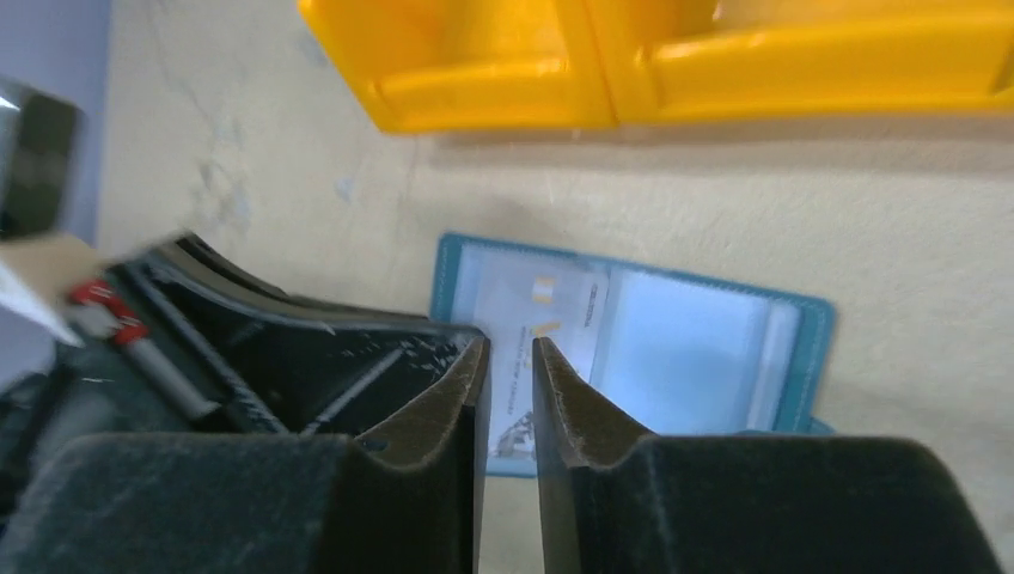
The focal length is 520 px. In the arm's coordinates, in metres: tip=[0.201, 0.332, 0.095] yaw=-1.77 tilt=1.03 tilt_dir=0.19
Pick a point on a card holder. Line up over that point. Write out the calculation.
Card holder: at (698, 347)
Where the gripper would land: (618, 334)
Error right in the picture ≈ 0.032 m
Error up in the picture ≈ -0.004 m
Picture right, in the arm's axes = (cos(yaw), sin(yaw)) = (cos(-1.77), sin(-1.77)) = (-0.198, -0.980)
Picture up, in the arm's axes = (-sin(yaw), cos(yaw)) = (0.980, -0.198)
Move = error right × picture right + error up × picture up = 0.032 × (-0.198, -0.980) + (-0.004) × (0.980, -0.198) = (-0.010, -0.031) m
Target = tip + move = (0.201, 0.332) + (-0.010, -0.031) = (0.191, 0.301) m
Length of the move = √((-0.010)² + (-0.031)²) = 0.033 m
Already lined up (within 0.02 m)? 0.033 ≥ 0.02, so no
